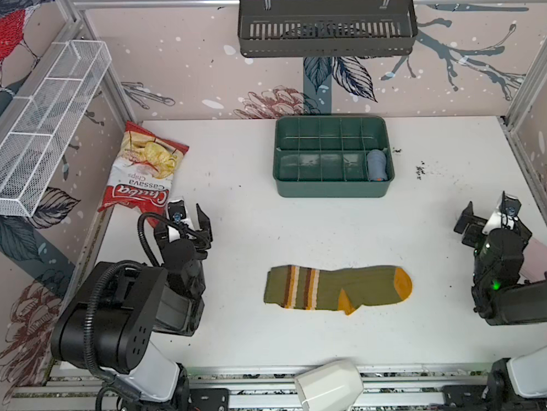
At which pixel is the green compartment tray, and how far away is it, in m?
(316, 156), 1.108 m
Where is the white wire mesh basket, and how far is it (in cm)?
(79, 65), 93.4 cm
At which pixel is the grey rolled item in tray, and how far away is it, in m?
(377, 161), 1.044 m
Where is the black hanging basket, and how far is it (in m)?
(269, 26), 0.953 m
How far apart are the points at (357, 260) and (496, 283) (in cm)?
30.9
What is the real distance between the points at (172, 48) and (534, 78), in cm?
100.5
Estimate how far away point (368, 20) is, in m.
0.954
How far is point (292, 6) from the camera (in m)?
0.950
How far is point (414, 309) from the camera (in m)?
0.871
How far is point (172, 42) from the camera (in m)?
1.064
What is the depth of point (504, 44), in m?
1.075
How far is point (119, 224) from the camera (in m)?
1.006
